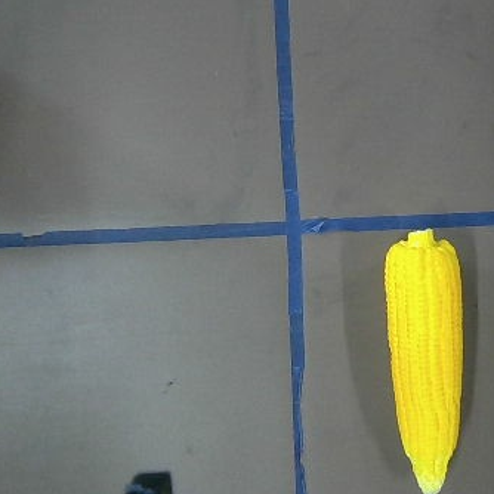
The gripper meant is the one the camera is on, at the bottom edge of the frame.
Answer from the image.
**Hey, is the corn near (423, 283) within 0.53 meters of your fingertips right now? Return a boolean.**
true

